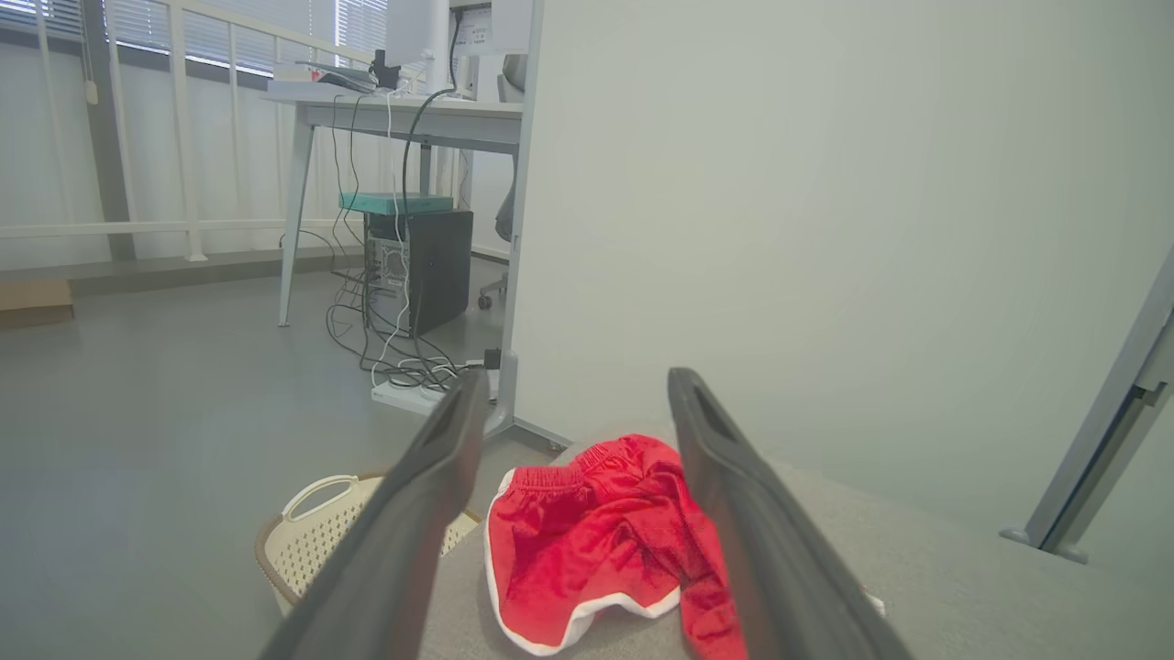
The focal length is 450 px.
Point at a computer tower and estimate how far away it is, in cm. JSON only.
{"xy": [429, 244], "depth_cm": 165.5}
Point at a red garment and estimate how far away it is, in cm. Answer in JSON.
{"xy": [601, 534], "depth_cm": 31.3}
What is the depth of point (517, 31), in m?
1.030
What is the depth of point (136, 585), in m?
0.642
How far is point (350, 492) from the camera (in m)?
0.681
